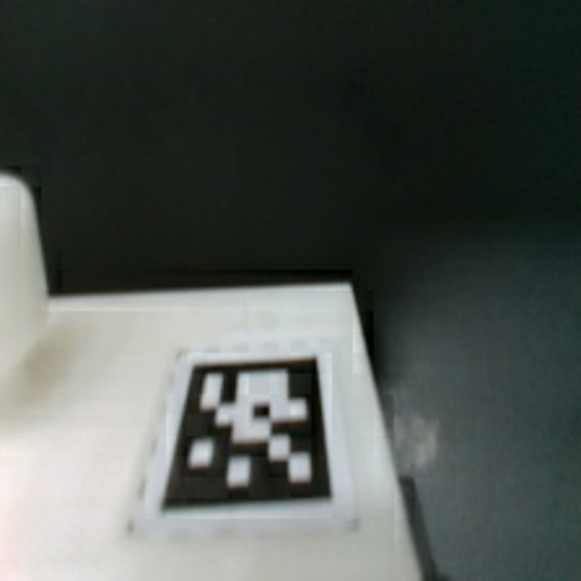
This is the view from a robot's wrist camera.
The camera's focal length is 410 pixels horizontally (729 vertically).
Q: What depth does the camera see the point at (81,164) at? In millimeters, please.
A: 81 mm.
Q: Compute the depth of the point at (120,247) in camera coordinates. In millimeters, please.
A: Roughly 84 mm from the viewpoint.
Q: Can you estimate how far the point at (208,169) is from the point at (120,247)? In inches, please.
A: The distance is about 0.8 in.
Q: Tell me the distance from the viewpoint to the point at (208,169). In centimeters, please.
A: 8.1 cm from the camera.
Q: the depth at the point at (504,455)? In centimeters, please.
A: The depth is 9.4 cm.
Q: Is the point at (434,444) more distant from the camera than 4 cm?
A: Yep
